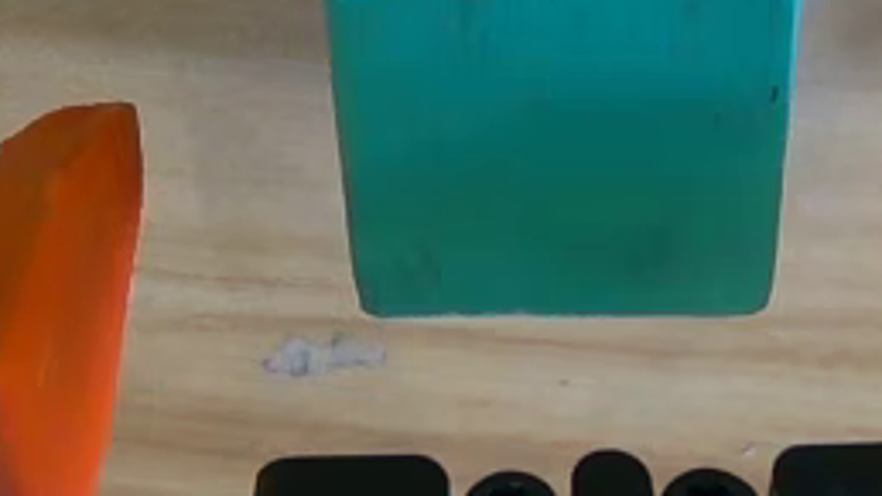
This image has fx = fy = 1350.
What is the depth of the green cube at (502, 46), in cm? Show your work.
True span ≈ 3.9 cm
Opposite edges: (333, 46), (794, 46)
Apparent span = 794 − 333 = 461 px
Distance from the camera = focal length × true span ÷ apparent span = 1350 × 3.9 ÷ 461 = 11.4 cm
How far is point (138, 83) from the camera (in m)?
0.167
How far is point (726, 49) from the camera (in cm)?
11.5
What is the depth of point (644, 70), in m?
0.116
